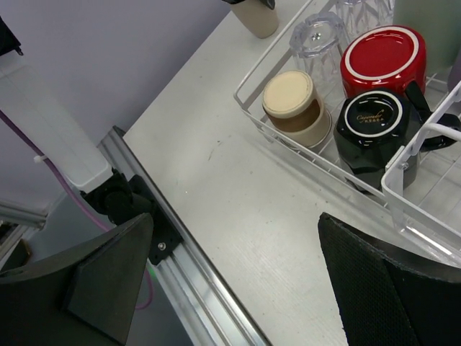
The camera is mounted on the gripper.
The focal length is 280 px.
**If the robot pushed the red mug sideways toward the tan cup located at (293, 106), would it push to the right or left, as seen by the camera?**
left

**If the robot clears objects from left to right in the image, which does it pick first, the red mug or the tan cup?**
the tan cup

